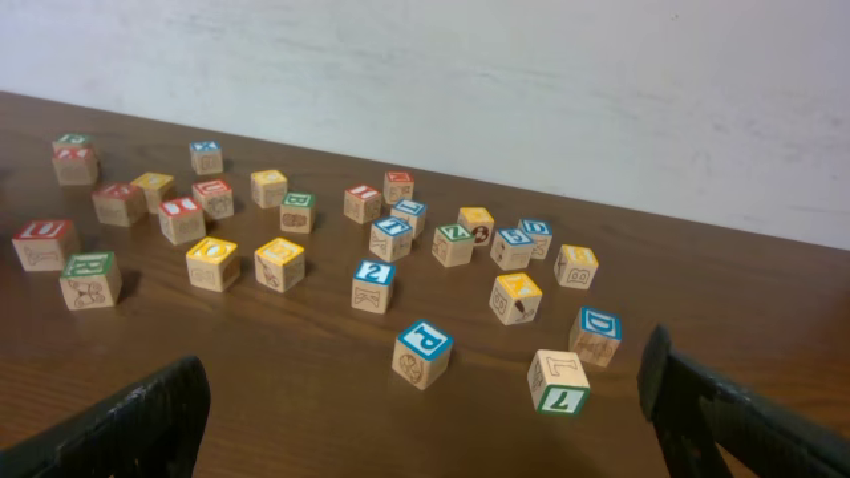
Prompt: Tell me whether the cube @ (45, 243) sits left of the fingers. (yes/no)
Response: Yes

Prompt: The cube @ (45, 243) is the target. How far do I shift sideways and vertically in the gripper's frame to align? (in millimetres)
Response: 297 mm left, then 73 mm down

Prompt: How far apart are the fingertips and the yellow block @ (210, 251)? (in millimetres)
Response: Approx. 305 mm

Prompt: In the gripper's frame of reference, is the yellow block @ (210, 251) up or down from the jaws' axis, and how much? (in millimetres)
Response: 83 mm down

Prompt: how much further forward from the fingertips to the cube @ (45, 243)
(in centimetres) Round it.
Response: Approx. 23 cm

